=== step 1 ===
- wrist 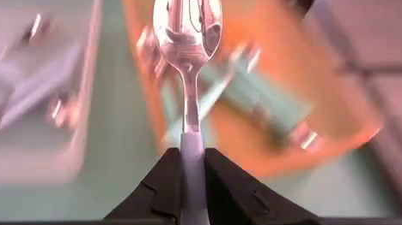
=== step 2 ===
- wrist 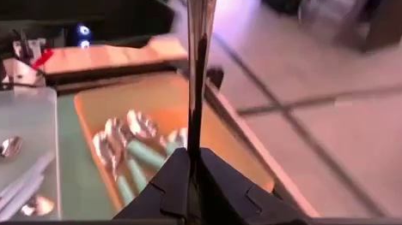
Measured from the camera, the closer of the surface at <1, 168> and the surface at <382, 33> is the surface at <1, 168>.
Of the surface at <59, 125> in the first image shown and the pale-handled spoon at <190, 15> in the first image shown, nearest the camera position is the pale-handled spoon at <190, 15> in the first image shown.
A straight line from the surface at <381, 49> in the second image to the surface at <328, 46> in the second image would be 60.4 cm long.
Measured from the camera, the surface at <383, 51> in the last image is 305.6 cm away.
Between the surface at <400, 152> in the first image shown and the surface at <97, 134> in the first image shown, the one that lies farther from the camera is the surface at <400, 152> in the first image shown.
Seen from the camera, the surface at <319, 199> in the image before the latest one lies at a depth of 27.2 cm.
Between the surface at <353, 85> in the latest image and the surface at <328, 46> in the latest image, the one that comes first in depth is the surface at <353, 85> in the latest image.
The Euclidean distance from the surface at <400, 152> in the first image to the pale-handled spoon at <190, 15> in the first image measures 163.4 cm.
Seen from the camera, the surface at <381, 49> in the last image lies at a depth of 308.6 cm.
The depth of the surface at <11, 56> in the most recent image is 40.5 cm.
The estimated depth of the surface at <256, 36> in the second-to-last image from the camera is 37.7 cm.
